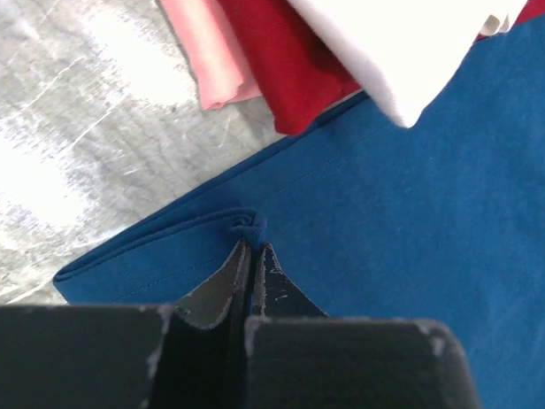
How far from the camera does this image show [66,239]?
0.16m

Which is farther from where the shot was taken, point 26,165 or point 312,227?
point 312,227

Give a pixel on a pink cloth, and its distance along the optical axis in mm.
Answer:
(210, 56), 138 mm

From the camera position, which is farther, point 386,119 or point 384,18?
point 386,119

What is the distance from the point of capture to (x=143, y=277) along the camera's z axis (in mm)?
171

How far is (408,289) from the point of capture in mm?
225

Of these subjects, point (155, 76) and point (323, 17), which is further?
point (155, 76)

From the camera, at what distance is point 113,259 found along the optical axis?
166mm

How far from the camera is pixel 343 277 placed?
0.684 feet

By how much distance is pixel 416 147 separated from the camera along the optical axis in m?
0.20

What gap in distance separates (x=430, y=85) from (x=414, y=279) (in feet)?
0.47

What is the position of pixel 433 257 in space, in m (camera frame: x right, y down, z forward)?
(0.106, 0.034, 0.225)

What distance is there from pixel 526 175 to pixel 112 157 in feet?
0.85

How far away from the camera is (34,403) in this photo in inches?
1.11

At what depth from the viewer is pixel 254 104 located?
17.3cm

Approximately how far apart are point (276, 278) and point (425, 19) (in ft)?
0.32

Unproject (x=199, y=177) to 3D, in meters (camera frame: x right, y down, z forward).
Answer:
(-0.036, -0.013, 0.173)

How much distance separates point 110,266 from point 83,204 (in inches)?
1.27

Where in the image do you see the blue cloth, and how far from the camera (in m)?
(415, 225), 0.216 m
